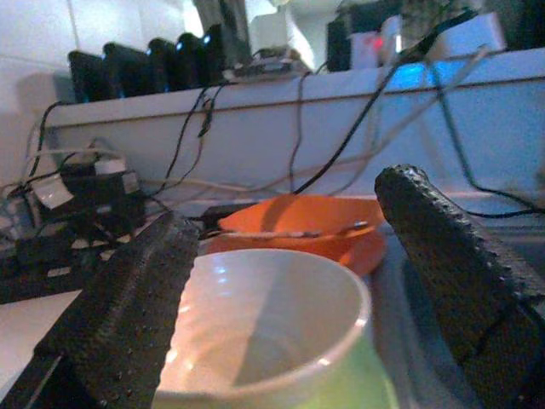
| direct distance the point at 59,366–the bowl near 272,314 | 22.5 cm. |
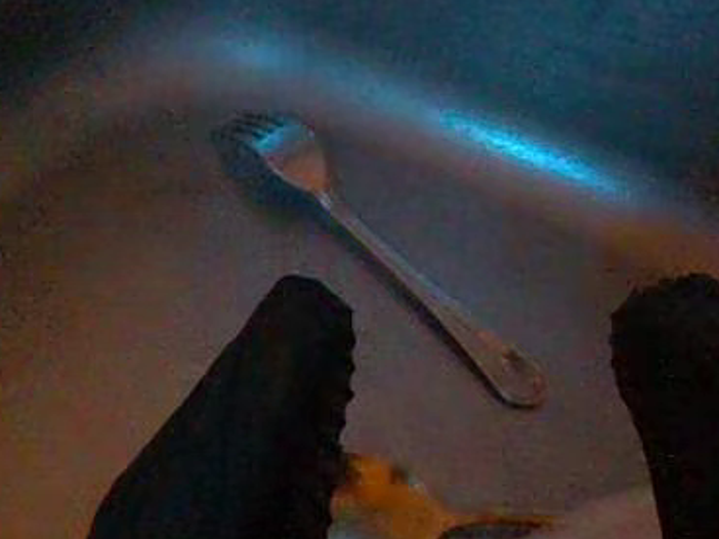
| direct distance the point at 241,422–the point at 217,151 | 29.0 cm. |
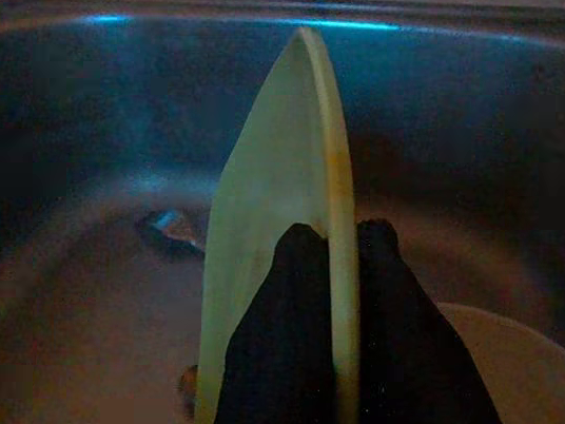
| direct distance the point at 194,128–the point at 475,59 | 23.7 cm. |
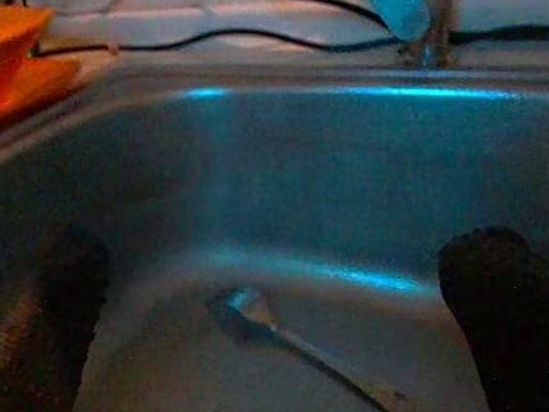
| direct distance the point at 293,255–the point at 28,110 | 24.1 cm. |
